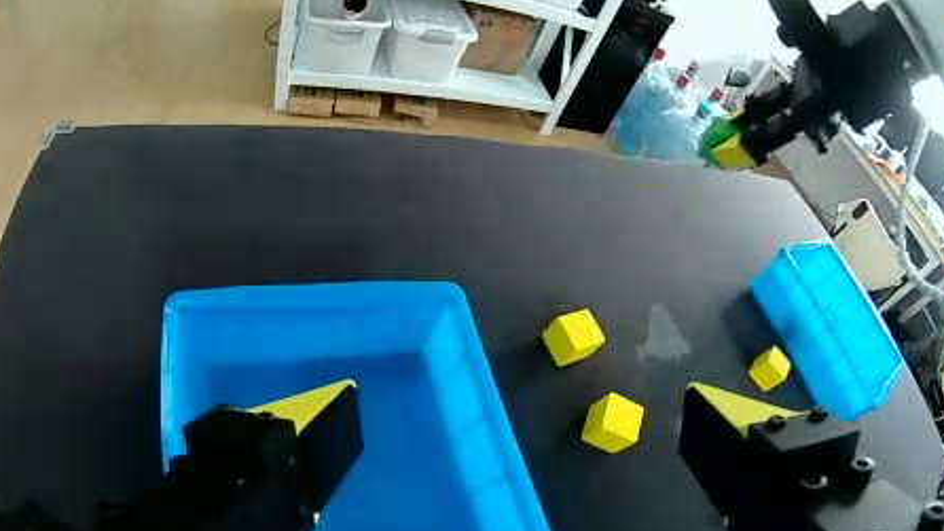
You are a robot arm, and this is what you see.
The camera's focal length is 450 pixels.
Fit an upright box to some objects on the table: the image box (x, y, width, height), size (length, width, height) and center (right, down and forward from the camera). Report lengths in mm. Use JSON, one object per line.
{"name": "yellow cube", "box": [582, 391, 61, 62], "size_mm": [37, 33, 30], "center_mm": [95, 117, 295]}
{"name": "yellow cube", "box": [542, 309, 63, 57], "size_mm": [34, 32, 29], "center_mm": [75, 59, 331]}

